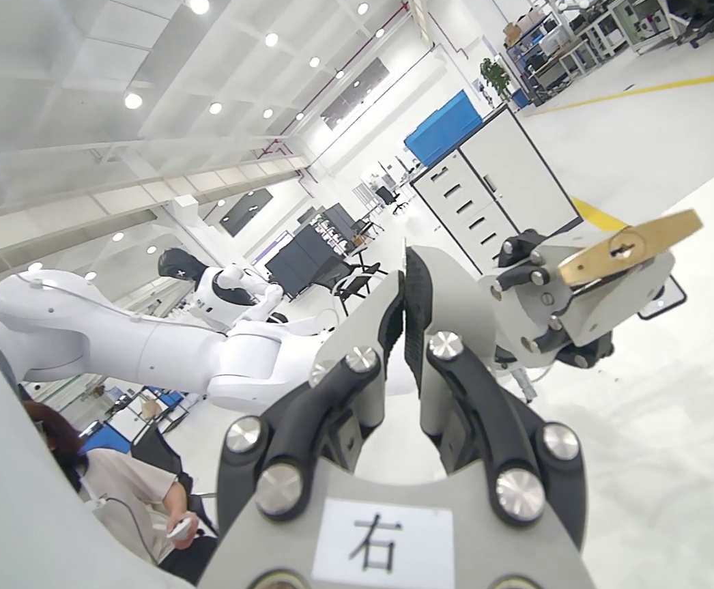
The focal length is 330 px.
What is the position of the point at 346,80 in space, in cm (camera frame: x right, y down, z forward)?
(-20.4, -426.3, 608.9)

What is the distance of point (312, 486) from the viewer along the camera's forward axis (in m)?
0.07

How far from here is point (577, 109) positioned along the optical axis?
3881 mm

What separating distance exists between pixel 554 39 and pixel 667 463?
22.471ft

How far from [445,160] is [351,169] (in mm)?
4951

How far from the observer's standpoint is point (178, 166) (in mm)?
5945

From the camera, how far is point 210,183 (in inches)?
250.28

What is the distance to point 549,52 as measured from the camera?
476.2 cm

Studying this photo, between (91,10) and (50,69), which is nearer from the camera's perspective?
(91,10)

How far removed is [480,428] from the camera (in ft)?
0.25

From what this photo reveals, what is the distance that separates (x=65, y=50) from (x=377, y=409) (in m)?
4.87

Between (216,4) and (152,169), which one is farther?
(152,169)

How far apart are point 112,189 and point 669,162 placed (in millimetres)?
6635

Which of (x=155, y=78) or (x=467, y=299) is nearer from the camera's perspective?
(x=467, y=299)

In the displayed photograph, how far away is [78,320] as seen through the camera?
43.4cm

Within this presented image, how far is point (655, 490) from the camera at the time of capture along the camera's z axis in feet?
0.80

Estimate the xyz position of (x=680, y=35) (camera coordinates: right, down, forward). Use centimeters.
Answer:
(364.1, -290.5, 284.3)
